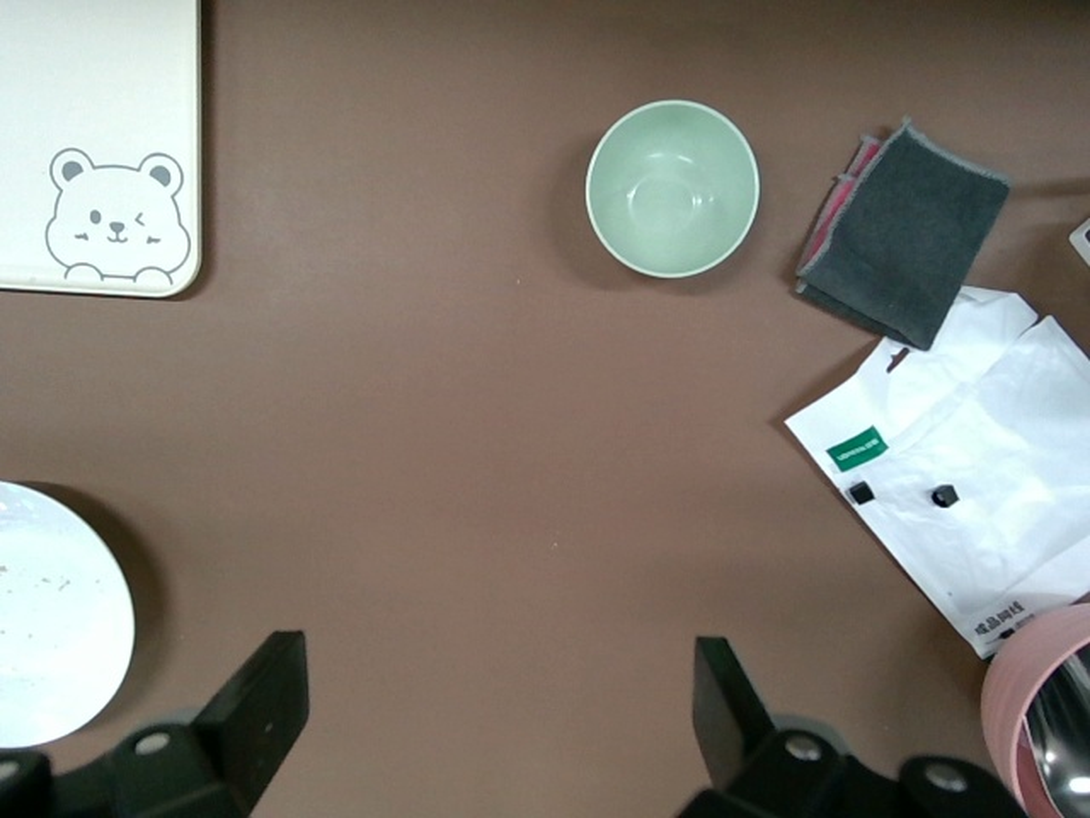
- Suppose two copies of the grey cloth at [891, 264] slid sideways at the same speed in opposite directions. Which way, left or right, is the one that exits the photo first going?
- right
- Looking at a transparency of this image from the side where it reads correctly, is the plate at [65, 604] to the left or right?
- left
